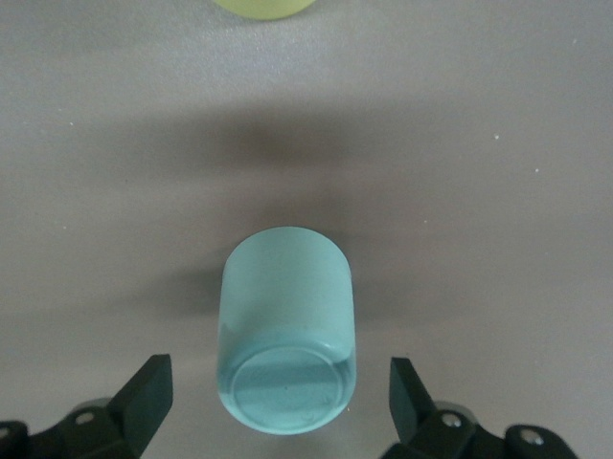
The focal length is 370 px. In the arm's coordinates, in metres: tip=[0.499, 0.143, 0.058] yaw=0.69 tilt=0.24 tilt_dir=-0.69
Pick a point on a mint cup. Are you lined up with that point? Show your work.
Mint cup: pixel (285, 356)
Spot straight below the gripper: (284, 365)
Offset right in the picture ≈ 0.001 m
Offset up in the picture ≈ 0.022 m
Picture right, in the arm's axes = (cos(yaw), sin(yaw)) = (cos(0.69), sin(0.69)) = (0.771, 0.637)
Picture up, in the arm's axes = (-sin(yaw), cos(yaw)) = (-0.637, 0.771)
Move = offset right · picture right + offset up · picture up = 0.001 · (0.771, 0.637) + 0.022 · (-0.637, 0.771) = (-0.013, 0.018) m
New position = tip + move = (0.499, 0.143) + (-0.013, 0.018) = (0.486, 0.161) m
Distance to move = √((-0.013)² + 0.018²) = 0.022 m
Lined up (within 0.02 m)? 0.022 ≥ 0.02, so no
